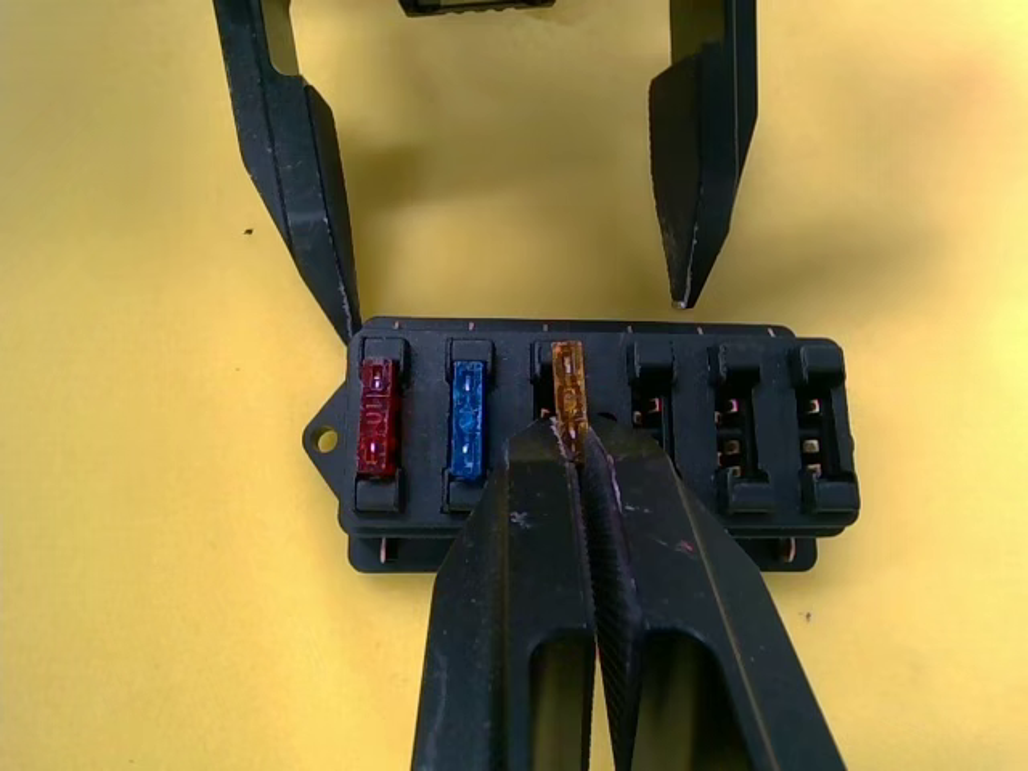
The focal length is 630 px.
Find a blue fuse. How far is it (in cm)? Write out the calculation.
Location: (469, 373)
Edges: (466, 479), (468, 362)
Apparent span = √((468 - 466)² + (479 - 362)²) = 117 px
True span ≈ 2.1 cm
Depth = focal length · true span / apparent span = 630 · 2.1 / 117 = 11.3 cm
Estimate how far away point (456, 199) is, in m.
0.149
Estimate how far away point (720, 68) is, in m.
0.119
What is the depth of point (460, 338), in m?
0.117
